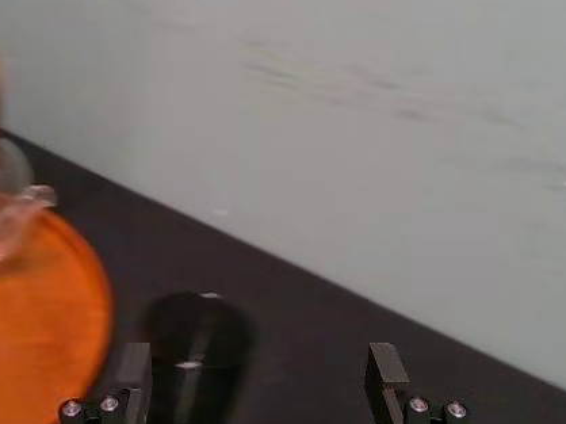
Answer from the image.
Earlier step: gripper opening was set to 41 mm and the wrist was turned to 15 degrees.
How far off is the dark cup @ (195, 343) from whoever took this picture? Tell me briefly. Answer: The z-distance from the camera to the dark cup @ (195, 343) is 334 millimeters.
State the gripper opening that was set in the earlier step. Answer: The gripper opening was set to 41 mm.
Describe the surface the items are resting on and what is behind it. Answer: The items are on a flat black surface in front of a pale wall.
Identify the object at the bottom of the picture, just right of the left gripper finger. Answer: A dark cup or glass
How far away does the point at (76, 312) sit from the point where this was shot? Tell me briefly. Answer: The point at (76, 312) is at a depth of 359 millimeters.
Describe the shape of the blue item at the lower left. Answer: It's orange, not blue, with a rounded edge
